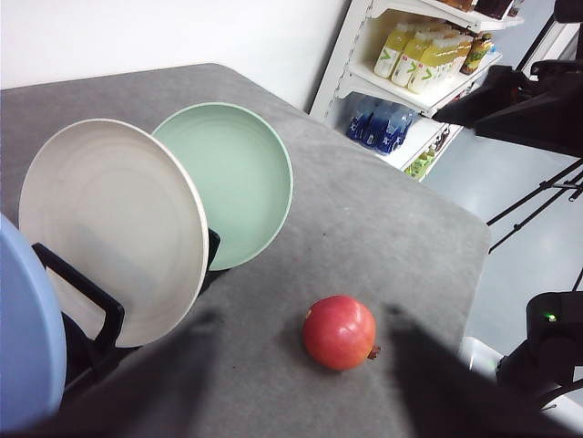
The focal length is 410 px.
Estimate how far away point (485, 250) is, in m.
0.807
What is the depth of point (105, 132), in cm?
36.9
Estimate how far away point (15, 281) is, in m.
0.245
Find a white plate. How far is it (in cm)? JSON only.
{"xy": [110, 201], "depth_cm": 39.4}
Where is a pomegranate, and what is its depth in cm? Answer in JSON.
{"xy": [339, 332], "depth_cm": 43.6}
